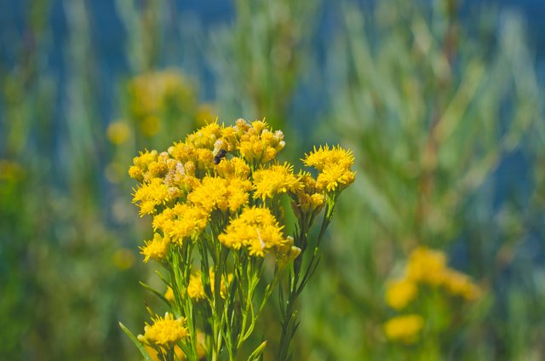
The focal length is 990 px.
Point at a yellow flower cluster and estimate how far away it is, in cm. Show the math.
Position in the image: (231, 187)
Endpoints: (134, 197), (353, 174)
Apparent size = √((353 - 134)² + (197 - 174)²) = 220 px
Actual size ≈ 7.2 cm
Depth = focal length · actual size / apparent size = 990 · 7.2 / 220 = 32.4 cm
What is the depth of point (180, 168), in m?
0.327
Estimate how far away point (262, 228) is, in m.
0.303
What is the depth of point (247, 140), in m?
0.332
